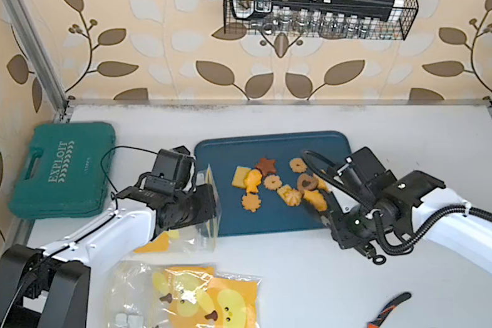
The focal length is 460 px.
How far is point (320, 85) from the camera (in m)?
1.226
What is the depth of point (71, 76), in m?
1.219
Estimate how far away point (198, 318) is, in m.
0.852
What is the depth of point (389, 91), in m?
1.240
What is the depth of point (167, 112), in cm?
122.2
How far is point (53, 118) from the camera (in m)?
1.266
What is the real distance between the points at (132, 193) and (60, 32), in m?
0.622
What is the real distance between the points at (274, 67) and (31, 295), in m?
0.833
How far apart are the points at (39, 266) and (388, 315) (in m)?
0.639
